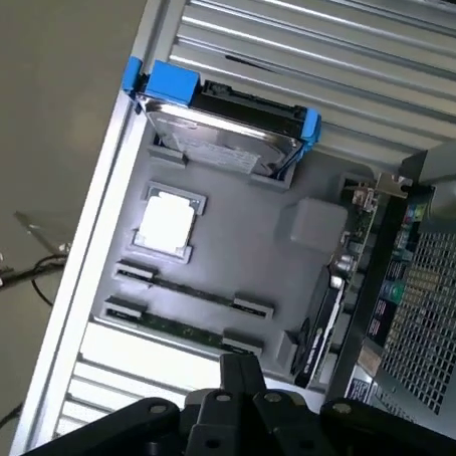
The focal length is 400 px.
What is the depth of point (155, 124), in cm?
25.9
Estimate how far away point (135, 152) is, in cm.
37.4
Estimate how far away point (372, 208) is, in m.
0.277
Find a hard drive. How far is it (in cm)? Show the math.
Pixel: (225, 129)
Opposite edges: (133, 97), (305, 151)
Size in pixels = sqrt((305 - 133)^2 + (151 - 97)^2) = 180 px
Physical size ≈ 10.5 cm
Depth = focal length * physical size / size in pixels = 400 * 10.5 / 180 = 23.3 cm
